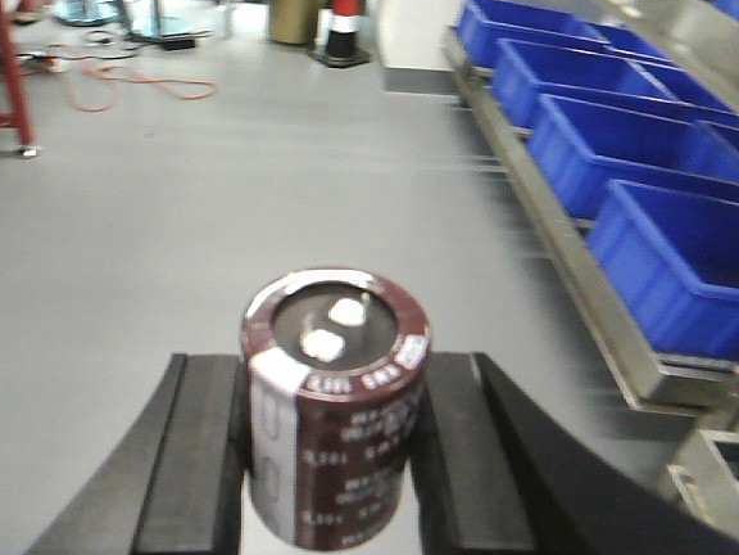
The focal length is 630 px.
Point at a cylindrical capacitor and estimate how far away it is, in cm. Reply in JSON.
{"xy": [335, 338], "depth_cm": 11.2}
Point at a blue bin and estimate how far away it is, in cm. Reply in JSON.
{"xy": [663, 244], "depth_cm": 109.1}
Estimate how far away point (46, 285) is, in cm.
165.3
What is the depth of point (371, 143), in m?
2.38
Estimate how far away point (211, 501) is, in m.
0.09
